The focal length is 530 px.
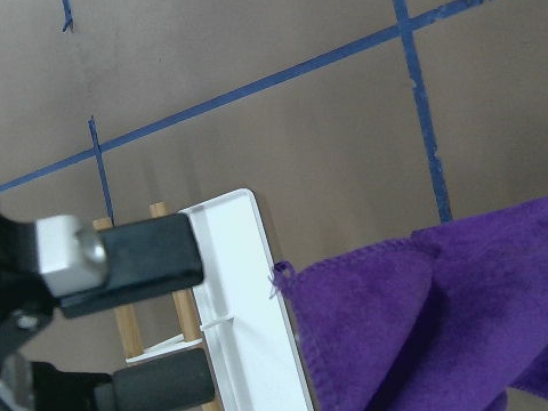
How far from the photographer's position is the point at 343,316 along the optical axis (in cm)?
21.6

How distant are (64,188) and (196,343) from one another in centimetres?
35.8

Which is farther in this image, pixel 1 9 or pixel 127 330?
pixel 1 9

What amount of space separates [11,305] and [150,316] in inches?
18.45

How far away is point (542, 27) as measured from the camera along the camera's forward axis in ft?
1.187

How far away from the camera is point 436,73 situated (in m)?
0.407

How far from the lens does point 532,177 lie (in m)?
0.376

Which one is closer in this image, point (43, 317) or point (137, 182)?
point (43, 317)

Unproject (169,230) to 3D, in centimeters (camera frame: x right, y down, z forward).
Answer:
(-4.0, 0.9, 20.1)

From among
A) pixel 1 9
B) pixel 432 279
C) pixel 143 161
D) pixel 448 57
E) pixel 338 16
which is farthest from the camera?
pixel 1 9

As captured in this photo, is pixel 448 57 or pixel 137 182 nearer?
pixel 448 57

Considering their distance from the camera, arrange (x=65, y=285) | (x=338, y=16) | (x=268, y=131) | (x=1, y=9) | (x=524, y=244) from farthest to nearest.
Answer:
1. (x=1, y=9)
2. (x=268, y=131)
3. (x=338, y=16)
4. (x=524, y=244)
5. (x=65, y=285)

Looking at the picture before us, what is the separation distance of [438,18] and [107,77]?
39.3 cm

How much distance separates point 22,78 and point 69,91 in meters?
0.106

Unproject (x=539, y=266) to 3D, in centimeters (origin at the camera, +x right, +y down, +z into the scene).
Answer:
(14.0, 3.2, 27.7)

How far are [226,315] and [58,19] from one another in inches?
16.94

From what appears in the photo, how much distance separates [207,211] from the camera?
55.4 centimetres

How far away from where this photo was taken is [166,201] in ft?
1.950

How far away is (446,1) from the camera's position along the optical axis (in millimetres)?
397

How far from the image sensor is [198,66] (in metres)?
0.544

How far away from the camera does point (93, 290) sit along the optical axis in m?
0.187

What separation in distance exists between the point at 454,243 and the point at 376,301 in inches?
4.76

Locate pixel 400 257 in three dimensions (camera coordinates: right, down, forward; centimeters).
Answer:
(6.2, 2.6, 25.9)
